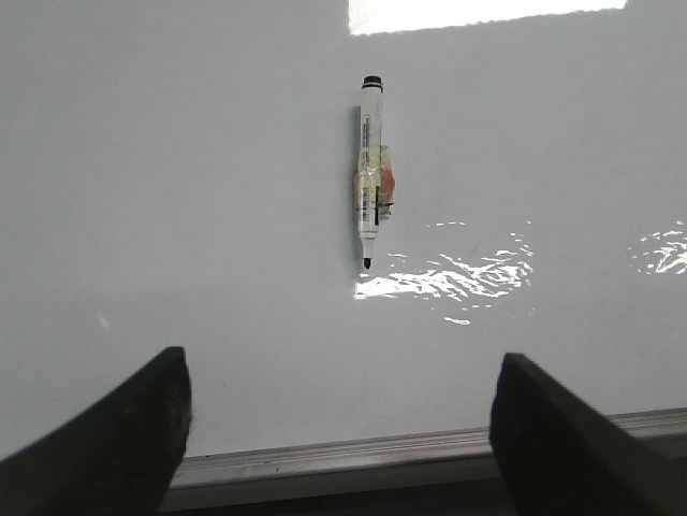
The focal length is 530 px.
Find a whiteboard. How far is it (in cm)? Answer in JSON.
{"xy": [179, 134], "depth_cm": 39.3}
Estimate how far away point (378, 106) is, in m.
0.38
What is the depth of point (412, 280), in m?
0.39
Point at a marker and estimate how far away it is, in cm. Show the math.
Pixel: (368, 182)
Endpoints: (368, 268), (370, 75)
Span in the image = √((370 − 368)² + (268 − 75)²) = 193 px
True span ≈ 13.5 cm
Depth = focal length × true span / span in the image = 530 × 13.5 / 193 = 37.1 cm
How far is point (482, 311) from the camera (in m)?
0.39
